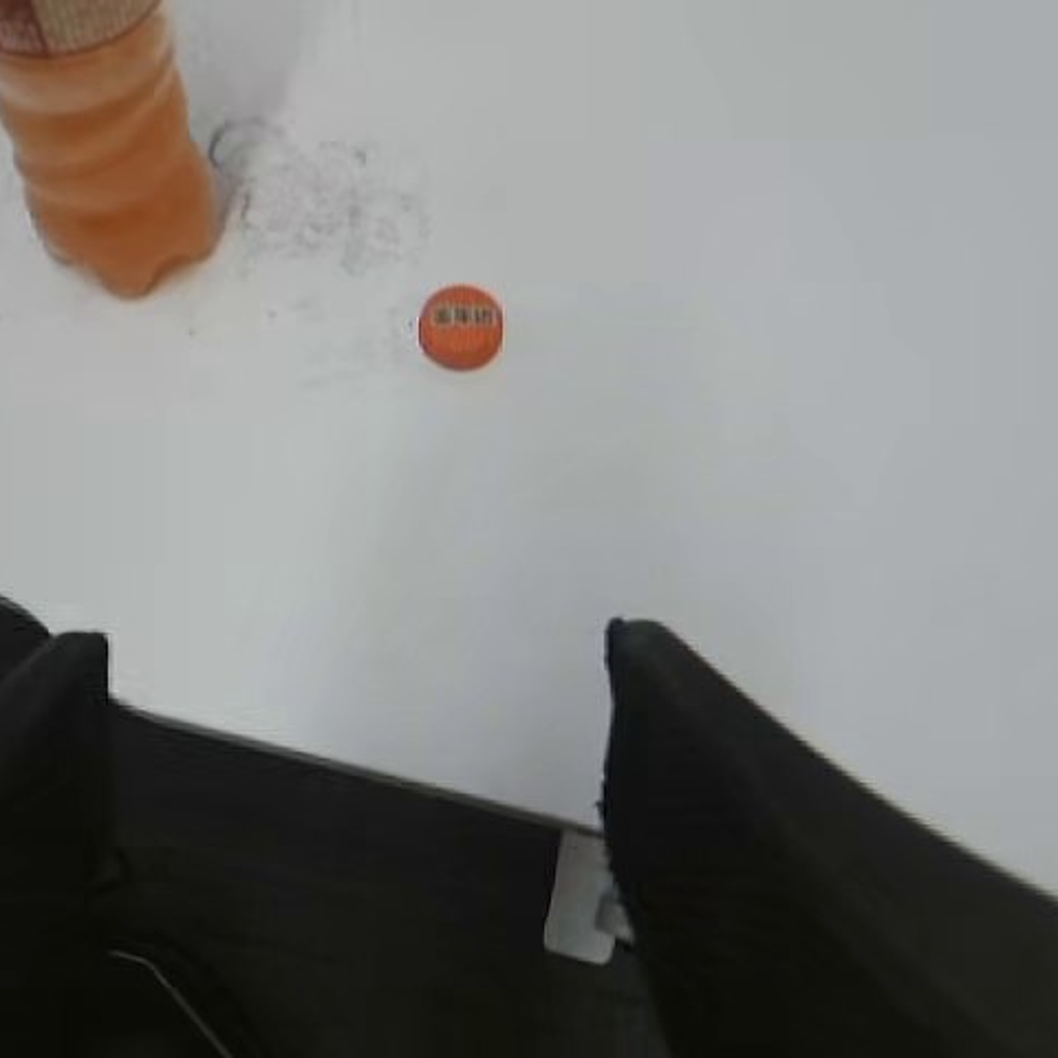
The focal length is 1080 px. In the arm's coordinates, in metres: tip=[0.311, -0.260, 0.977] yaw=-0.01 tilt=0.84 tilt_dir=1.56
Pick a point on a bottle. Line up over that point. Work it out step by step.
Bottle: at (111, 168)
Going straight down, the gripper lands at: (351, 927)
Gap right in the image ≈ -0.070 m
Gap up in the image ≈ 0.193 m
Image right, in the arm's axes = (cos(yaw), sin(yaw)) = (cos(-0.01), sin(-0.01)) = (1.000, -0.010)
Image up, in the arm's axes = (-sin(yaw), cos(yaw)) = (0.010, 1.000)
Move = gap right × image right + gap up × image up = -0.070 × (1.000, -0.010) + 0.193 × (0.010, 1.000) = (-0.068, 0.194) m
Goal = tip + move = (0.311, -0.260) + (-0.068, 0.194) = (0.243, -0.066) m
Distance to move = √((-0.068)² + 0.194²) = 0.206 m
Lined up already (within 0.02 m)? 0.206 ≥ 0.02, so no
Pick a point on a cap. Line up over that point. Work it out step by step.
Cap: at (463, 329)
Going straight down, the gripper lands at: (351, 927)
Gap right in the image ≈ 0.039 m
Gap up in the image ≈ 0.168 m
Image right, in the arm's axes = (cos(yaw), sin(yaw)) = (cos(-0.01), sin(-0.01)) = (1.000, -0.010)
Image up, in the arm's axes = (-sin(yaw), cos(yaw)) = (0.010, 1.000)
Move = gap right × image right + gap up × image up = 0.039 × (1.000, -0.010) + 0.168 × (0.010, 1.000) = (0.041, 0.168) m
Goal = tip + move = (0.311, -0.260) + (0.041, 0.168) = (0.352, -0.092) m
Distance to move = √(0.041² + 0.168²) = 0.173 m
Lined up already (within 0.02 m)? 0.173 ≥ 0.02, so no
